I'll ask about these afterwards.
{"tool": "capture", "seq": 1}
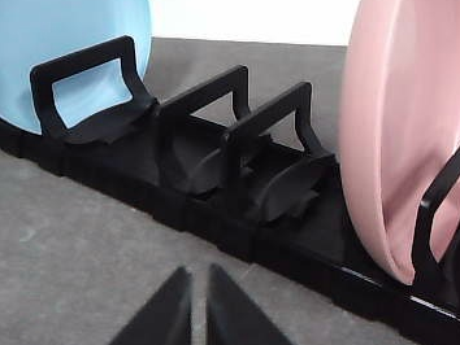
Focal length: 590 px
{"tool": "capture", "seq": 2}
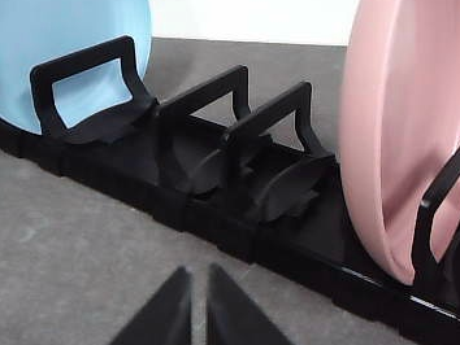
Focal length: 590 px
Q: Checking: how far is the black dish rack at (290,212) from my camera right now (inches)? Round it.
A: About 15 inches.
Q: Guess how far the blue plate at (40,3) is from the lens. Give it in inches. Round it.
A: Close to 18 inches.
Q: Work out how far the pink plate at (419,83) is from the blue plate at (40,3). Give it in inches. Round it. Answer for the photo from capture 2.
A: The distance is about 12 inches.
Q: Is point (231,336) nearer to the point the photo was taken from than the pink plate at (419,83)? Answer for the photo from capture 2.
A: Yes.
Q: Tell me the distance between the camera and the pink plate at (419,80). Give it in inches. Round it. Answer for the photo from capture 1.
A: The pink plate at (419,80) sits about 14 inches away.
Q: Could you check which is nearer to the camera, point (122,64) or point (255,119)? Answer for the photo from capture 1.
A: Point (255,119) is closer.
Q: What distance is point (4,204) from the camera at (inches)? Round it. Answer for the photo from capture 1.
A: Point (4,204) sits about 16 inches away.
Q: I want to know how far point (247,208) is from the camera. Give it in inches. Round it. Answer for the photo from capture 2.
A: The camera is 14 inches from point (247,208).
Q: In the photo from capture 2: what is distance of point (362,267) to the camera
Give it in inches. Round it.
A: Depth: 12 inches.
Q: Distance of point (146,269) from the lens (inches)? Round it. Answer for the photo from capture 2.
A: Roughly 14 inches from the viewpoint.
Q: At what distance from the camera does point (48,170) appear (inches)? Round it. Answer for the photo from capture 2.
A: Its depth is about 17 inches.
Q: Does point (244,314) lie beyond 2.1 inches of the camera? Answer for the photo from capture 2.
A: Yes.
